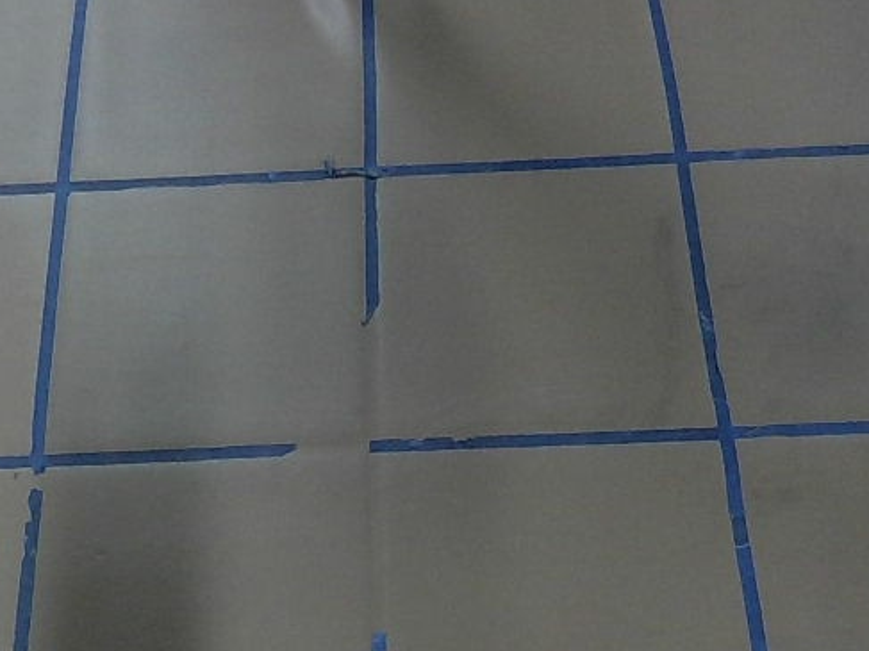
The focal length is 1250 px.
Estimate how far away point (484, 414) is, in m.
0.893
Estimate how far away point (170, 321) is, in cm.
93.8
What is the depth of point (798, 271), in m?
0.923
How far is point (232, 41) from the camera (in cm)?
104.3
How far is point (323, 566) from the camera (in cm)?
85.1
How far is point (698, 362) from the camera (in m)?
0.899
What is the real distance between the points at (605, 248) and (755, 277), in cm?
11.1
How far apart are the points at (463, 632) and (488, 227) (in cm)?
31.9
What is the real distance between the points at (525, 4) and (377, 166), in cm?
20.2
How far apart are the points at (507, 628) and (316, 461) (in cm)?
17.9
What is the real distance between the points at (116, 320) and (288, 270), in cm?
13.5
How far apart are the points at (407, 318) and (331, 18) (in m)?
0.300
